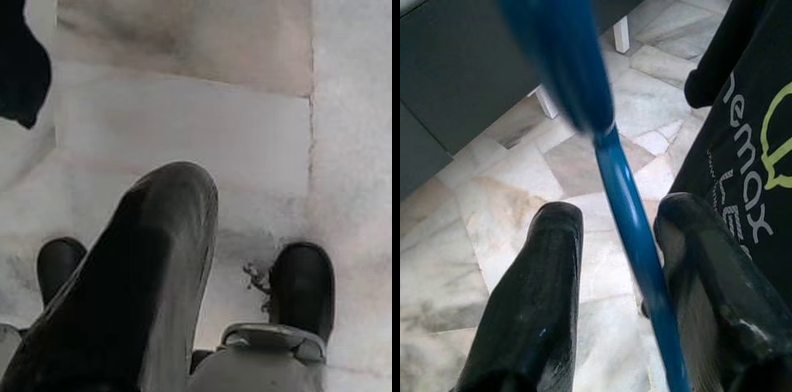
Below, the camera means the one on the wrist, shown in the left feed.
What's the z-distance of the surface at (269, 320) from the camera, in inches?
24.5
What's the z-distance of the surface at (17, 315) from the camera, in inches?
27.9
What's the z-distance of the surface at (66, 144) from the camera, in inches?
26.7
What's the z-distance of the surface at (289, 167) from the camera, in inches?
24.4
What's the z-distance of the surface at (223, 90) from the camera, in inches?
24.9
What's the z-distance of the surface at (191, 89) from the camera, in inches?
25.2
